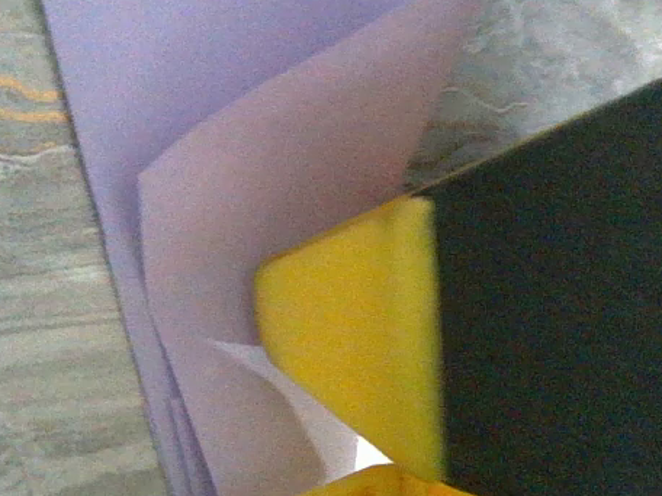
So which is further, point (395, 176) or point (10, 79)? Reply in plain English. Answer: Looking at point (395, 176) and point (10, 79), the one further back is point (395, 176).
Estimate the camera's range to point (471, 353). Roughly is fine. Reply in plain English. Answer: Along the camera's viewing axis, point (471, 353) is 0.06 metres out.
Find the distance between point (478, 81) and the camera. Roughly is fine. Reply in plain English. Answer: The scene depth at point (478, 81) is 0.12 metres.
Work out how far point (311, 125) is from the camera's viewpoint. Roughly is fine. Reply in plain English. Answer: Point (311, 125) appears at a camera distance of 0.10 metres.
If I'm looking through this camera, how far away is point (439, 440)? Roughly is fine. Reply in plain English. Answer: The depth of point (439, 440) is 0.07 metres.
